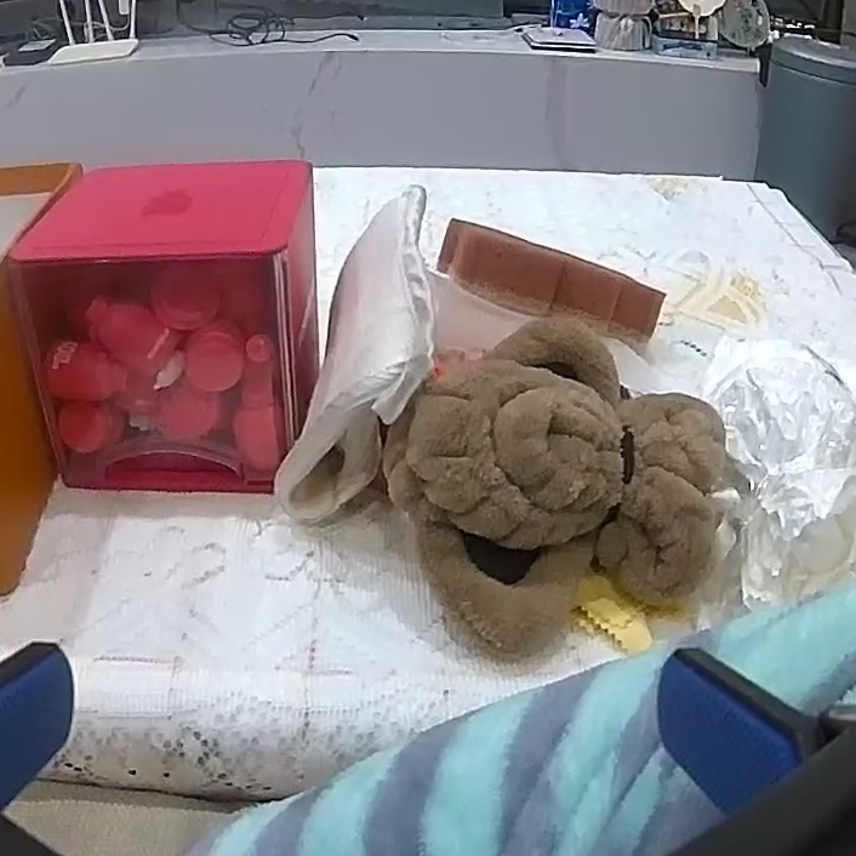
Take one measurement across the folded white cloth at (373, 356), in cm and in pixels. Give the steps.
True span ≈ 15.0 cm
Edges: (324, 518), (424, 191)
Apparent span = √((424 − 324)² + (518 − 191)²) = 342 px
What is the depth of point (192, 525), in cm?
38.0
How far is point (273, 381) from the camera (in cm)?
37.9
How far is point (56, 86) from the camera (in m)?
1.750
